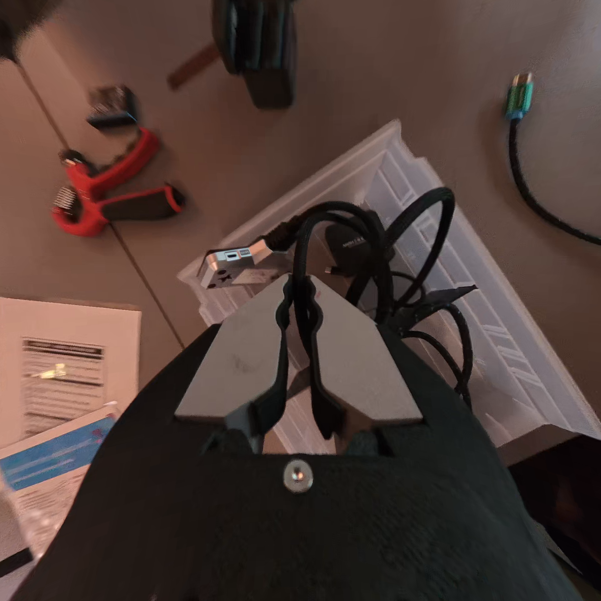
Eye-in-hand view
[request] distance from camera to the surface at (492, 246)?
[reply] Its depth is about 11.0 inches.
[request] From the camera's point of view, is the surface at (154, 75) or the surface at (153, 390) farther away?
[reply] Looks like the surface at (154, 75).
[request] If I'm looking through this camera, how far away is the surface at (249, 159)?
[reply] It's 12.0 inches away.
